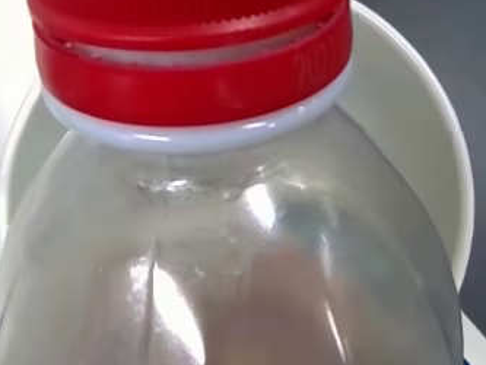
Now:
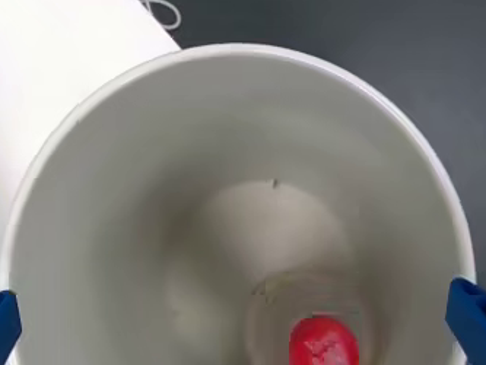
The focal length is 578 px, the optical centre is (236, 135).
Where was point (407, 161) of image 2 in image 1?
[407, 75]
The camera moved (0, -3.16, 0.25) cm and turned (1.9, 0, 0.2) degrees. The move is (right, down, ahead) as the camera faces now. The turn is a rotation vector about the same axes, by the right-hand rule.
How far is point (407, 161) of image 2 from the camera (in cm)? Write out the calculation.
In image 1: (407, 75)
Lens distortion: small
Without the rotation = (407, 75) rotated by (-1.9, 0, -0.2) degrees = (406, 94)
Parallax in y = 94 − 161 = -67 px
Pixels from centre = 94 − 135 = -41 px
Depth = (focal length × move down − pixels from centre × move ahead) ÷ parallax = (578 × (-3.16) − (-41) × 0.25) ÷ (-67) = (-1826.48 − (-10.25)) ÷ (-67) = -1816.23 ÷ (-67) = 27.1 cm
